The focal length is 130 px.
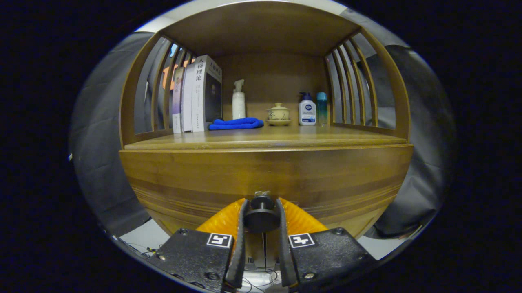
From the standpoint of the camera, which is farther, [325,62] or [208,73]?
[325,62]

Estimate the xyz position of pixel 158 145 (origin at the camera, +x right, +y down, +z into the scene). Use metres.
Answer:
(-0.145, -0.005, 0.134)

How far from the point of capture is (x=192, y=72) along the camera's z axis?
26.4cm

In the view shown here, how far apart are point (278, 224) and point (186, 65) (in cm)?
46.8

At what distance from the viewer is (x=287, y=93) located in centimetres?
44.3

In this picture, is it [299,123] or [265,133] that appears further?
[299,123]

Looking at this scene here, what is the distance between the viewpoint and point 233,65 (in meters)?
0.408

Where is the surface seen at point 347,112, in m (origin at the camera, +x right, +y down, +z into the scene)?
(0.264, -0.135, 0.341)

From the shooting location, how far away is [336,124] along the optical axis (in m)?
0.417

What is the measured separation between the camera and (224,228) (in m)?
0.077

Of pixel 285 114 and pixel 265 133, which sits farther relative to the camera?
pixel 285 114

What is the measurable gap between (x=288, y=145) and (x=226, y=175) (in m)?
0.071

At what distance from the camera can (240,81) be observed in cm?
40.5

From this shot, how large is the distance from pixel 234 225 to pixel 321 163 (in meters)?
0.105

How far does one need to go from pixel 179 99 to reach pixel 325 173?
0.394 m

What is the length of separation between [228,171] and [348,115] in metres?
0.397

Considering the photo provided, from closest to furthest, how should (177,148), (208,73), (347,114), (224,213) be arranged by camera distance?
1. (224,213)
2. (177,148)
3. (208,73)
4. (347,114)

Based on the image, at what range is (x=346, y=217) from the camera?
5.89 inches

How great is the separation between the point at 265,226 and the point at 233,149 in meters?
0.088

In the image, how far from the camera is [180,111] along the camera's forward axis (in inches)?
11.67

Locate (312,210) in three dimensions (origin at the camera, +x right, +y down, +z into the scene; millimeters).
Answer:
(60, 90, 142)

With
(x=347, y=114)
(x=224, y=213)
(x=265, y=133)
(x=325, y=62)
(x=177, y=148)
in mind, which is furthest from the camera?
(x=325, y=62)

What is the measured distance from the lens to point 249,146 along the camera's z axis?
5.05 inches
